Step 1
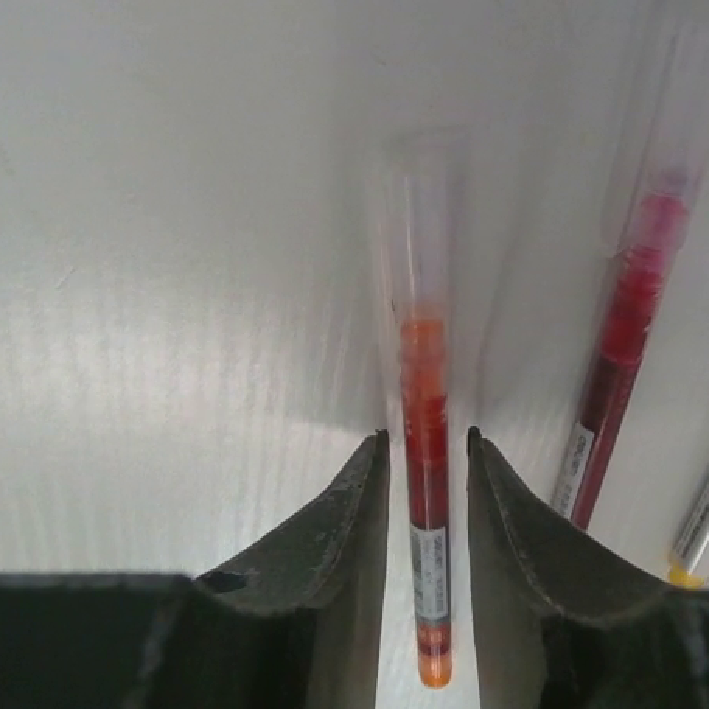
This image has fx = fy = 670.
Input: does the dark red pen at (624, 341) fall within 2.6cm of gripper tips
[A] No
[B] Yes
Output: [A]
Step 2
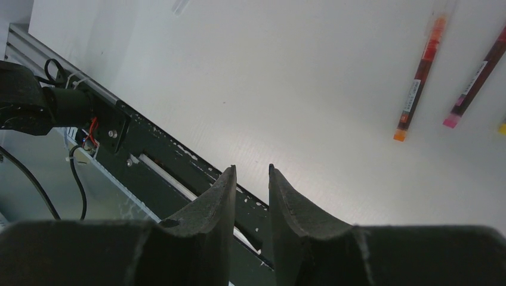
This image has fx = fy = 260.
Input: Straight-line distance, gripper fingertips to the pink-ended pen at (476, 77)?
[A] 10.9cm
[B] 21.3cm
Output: [B]
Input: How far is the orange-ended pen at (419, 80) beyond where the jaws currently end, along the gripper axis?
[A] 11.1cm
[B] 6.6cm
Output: [A]
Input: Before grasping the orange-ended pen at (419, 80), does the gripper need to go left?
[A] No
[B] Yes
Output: [A]
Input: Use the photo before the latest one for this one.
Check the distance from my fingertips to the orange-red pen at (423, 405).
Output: 1.0cm
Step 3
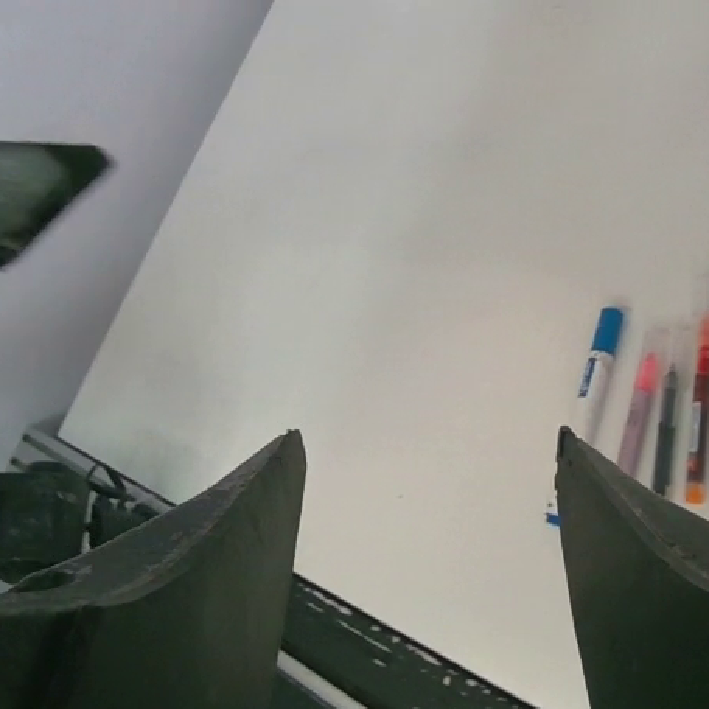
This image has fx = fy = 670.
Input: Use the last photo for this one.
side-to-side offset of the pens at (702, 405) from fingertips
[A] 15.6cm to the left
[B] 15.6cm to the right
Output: [B]
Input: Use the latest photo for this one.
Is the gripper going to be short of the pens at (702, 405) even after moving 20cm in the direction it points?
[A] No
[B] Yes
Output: [A]
